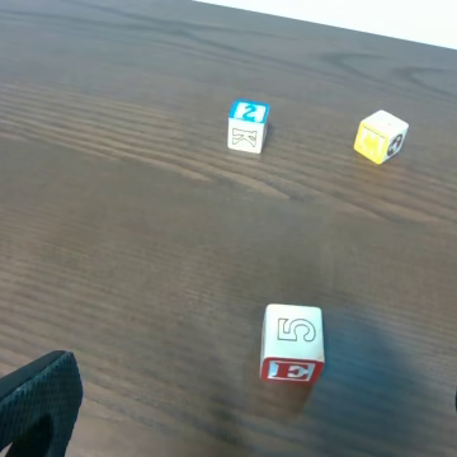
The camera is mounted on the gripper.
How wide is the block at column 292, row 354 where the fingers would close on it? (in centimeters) 3.0
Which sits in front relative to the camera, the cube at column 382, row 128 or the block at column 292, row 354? block
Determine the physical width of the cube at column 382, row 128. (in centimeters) 4.1
